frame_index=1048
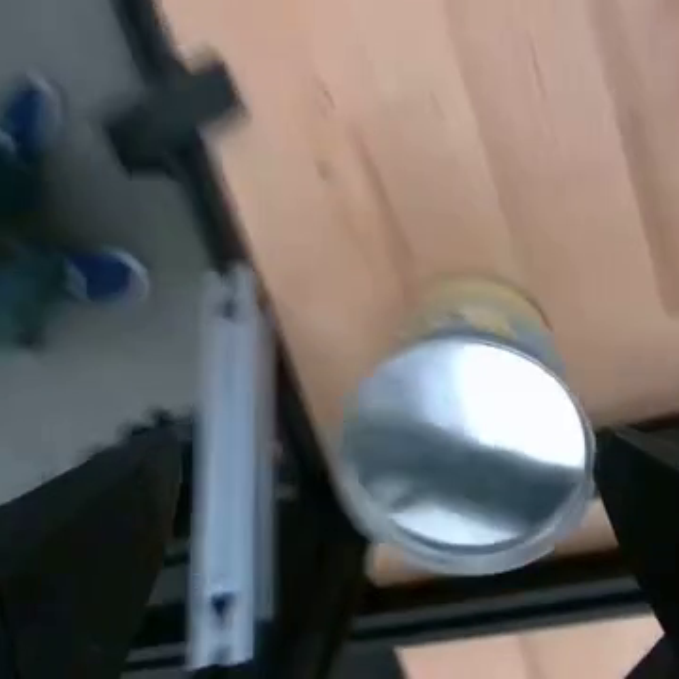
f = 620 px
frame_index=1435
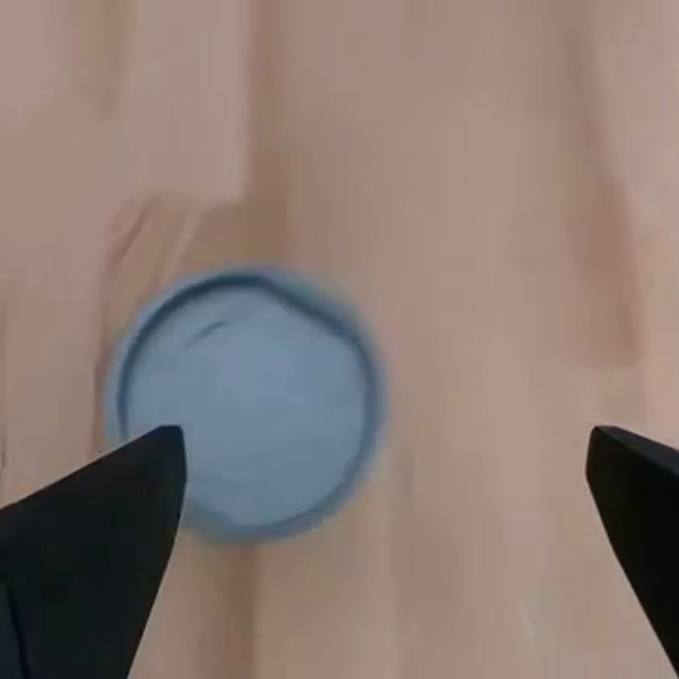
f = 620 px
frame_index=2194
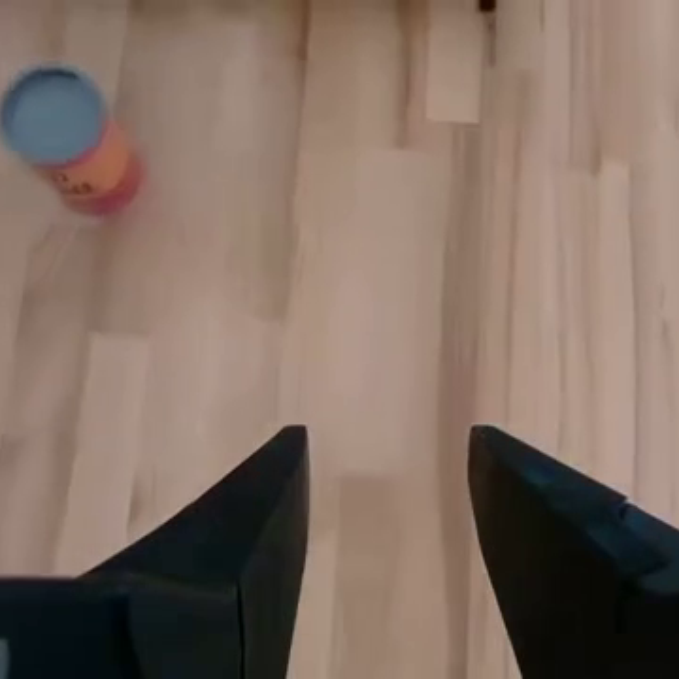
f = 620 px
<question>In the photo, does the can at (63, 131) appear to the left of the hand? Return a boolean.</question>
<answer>true</answer>
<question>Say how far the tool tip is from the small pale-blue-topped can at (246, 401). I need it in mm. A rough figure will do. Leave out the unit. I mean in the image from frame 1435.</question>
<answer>46</answer>
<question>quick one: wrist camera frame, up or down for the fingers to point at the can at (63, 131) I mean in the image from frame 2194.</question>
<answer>up</answer>
